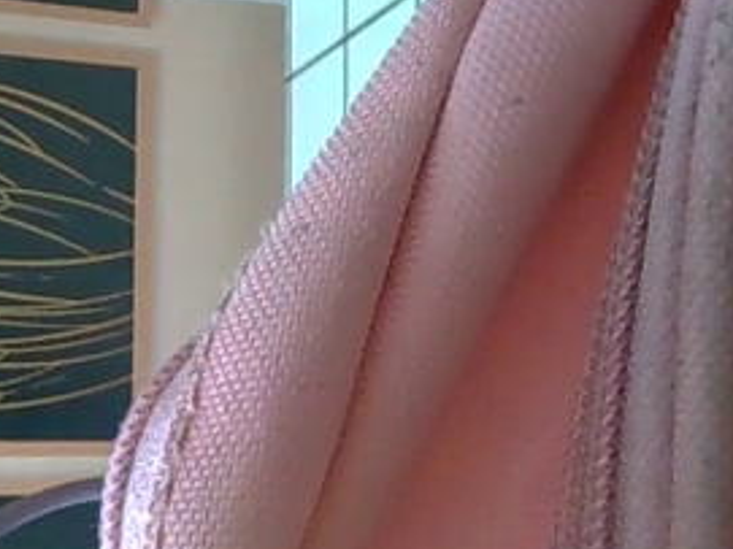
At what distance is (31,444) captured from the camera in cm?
80.6

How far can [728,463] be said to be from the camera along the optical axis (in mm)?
98

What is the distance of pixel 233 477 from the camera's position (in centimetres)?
8.3

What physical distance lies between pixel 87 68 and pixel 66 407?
274 millimetres

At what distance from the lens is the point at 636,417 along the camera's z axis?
10.1cm

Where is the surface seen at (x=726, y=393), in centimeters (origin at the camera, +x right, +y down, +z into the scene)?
(3.1, 1.1, 9.8)

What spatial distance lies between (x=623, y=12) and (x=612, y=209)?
0.017 m

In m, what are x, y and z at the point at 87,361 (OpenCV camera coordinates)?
(-0.222, 0.068, 0.835)

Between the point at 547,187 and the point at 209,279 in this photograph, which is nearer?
the point at 547,187

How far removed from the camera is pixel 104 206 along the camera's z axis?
85.6cm

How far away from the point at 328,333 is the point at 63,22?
83.5cm

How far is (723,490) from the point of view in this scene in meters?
0.098

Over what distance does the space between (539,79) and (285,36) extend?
81.1 cm

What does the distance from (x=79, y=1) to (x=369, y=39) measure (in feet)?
0.876

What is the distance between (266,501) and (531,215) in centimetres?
3.4

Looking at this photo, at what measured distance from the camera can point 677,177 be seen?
100 mm

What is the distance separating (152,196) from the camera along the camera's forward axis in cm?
87.4

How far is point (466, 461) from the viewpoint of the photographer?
0.103 m

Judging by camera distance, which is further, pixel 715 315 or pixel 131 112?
pixel 131 112

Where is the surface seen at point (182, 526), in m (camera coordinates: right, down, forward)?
(-0.014, 0.020, 0.082)

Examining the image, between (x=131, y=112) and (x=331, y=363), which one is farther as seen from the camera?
(x=131, y=112)
